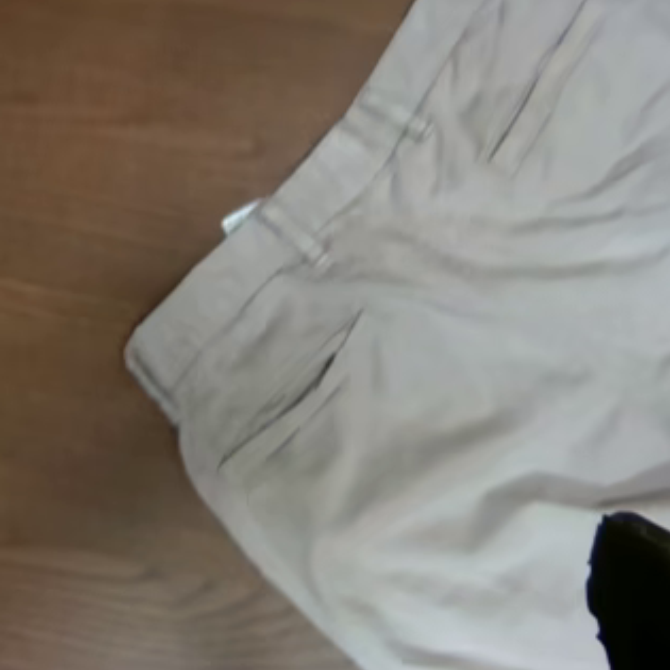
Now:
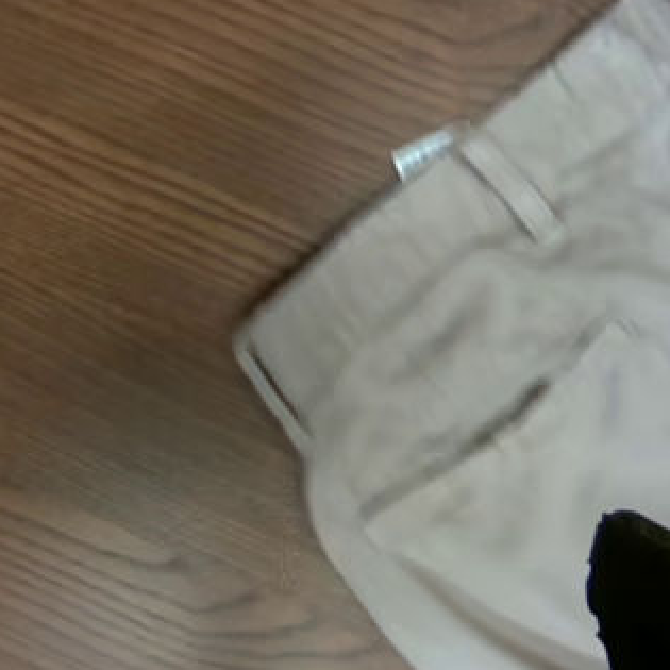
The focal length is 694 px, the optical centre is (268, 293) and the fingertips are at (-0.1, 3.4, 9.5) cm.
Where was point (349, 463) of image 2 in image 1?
[209, 429]
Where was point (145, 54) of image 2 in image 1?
[64, 224]
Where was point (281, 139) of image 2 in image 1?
[166, 261]
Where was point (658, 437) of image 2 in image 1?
[407, 385]
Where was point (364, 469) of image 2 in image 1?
[220, 432]
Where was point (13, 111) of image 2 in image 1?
out of view
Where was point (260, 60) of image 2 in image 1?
[140, 215]
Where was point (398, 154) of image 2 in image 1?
[224, 219]
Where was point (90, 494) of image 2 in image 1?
[78, 536]
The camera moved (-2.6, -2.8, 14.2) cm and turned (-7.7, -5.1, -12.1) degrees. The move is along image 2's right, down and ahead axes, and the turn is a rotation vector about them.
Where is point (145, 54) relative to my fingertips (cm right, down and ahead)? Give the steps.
In image 1: (64, 224)
Lens distortion: too large to triangulate
Depth ≈ 30.1 cm
Right of the camera = (x − centre x) × depth ÷ focal length = (145 − 268) × 30.1 ÷ 694 = -5.3 cm
Down from the camera = (y − centre y) × depth ÷ focal length = (54 − 293) × 30.1 ÷ 694 = -10.4 cm
Offset = (right, down, depth) − fingertips = (-5.3, -10.4, 30.1) − (-0.1, 3.4, 9.5) = (-5.2, -13.8, 20.6) cm
If I closed now, would that point be between the fingertips? no
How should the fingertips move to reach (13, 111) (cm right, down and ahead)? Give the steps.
In image 1: out of view, so can't triangulate
Depth ≈ 30.7 cm
Right of the camera = (x − centre x) × depth ÷ focal length = (13 − 268) × 30.7 ÷ 694 = -11.3 cm
Down from the camera = (y − centre y) × depth ÷ focal length = (111 − 293) × 30.7 ÷ 694 = -8.1 cm
Offset = (right, down, depth) − fingertips = (-11.3, -8.1, 30.7) − (-0.1, 3.4, 9.5) = (-11.2, -11.5, 21.2) cm
If I closed now, would that point be between the fingertips? no
